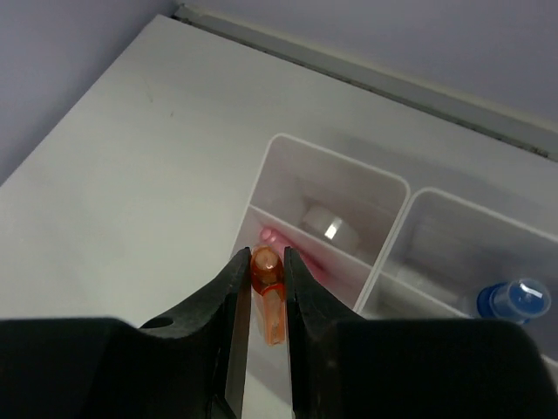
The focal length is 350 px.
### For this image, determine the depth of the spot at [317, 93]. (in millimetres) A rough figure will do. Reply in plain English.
That's 398 mm.

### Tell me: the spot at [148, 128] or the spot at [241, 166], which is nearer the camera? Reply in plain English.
That's the spot at [241, 166].

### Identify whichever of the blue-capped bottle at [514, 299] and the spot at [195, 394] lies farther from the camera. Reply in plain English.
That would be the blue-capped bottle at [514, 299].

